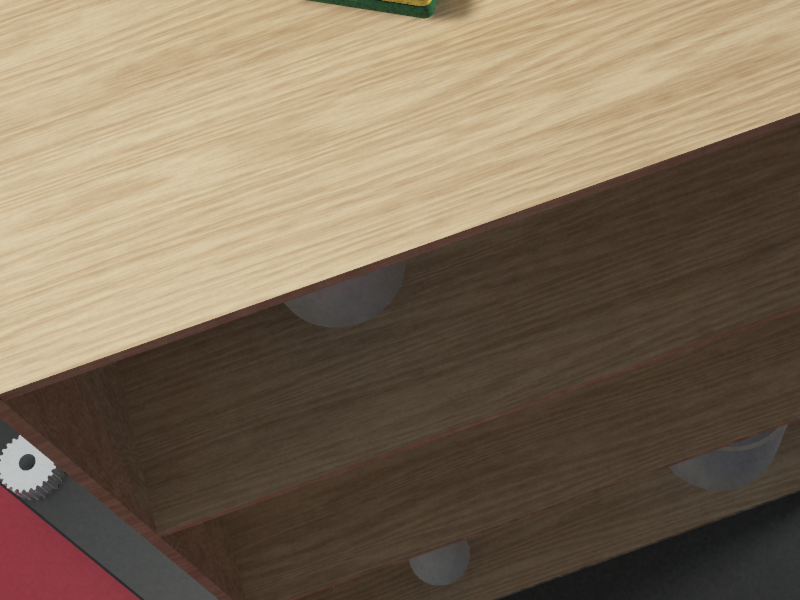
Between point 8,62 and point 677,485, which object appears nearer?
point 8,62

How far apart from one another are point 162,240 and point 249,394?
0.176m

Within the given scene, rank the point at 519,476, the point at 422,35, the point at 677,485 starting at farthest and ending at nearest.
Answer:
the point at 677,485
the point at 519,476
the point at 422,35

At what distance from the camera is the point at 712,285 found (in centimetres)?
59.3

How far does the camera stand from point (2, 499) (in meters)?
1.909

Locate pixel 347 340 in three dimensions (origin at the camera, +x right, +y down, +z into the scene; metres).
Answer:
(-0.025, 0.019, 0.606)

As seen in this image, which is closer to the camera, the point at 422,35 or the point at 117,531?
the point at 422,35

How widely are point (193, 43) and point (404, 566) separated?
0.530 meters

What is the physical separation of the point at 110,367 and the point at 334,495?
0.202 meters

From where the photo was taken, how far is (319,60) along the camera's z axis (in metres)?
0.461

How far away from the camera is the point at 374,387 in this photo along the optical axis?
0.594 m

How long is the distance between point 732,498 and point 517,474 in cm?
22.8

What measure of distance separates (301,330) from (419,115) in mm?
191

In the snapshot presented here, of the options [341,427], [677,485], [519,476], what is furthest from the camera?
[677,485]

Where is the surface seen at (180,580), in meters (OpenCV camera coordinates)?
(-0.160, 0.205, 0.935)

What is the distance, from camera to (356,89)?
1.489 ft

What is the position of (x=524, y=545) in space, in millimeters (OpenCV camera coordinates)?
(88, 174, 907)

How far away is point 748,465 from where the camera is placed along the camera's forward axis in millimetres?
860

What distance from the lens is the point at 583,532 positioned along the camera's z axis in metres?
0.905

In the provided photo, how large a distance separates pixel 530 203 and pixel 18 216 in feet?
0.588

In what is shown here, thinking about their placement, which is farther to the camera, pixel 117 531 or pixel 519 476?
pixel 117 531

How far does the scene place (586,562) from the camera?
0.896m

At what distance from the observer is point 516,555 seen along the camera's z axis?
2.968ft
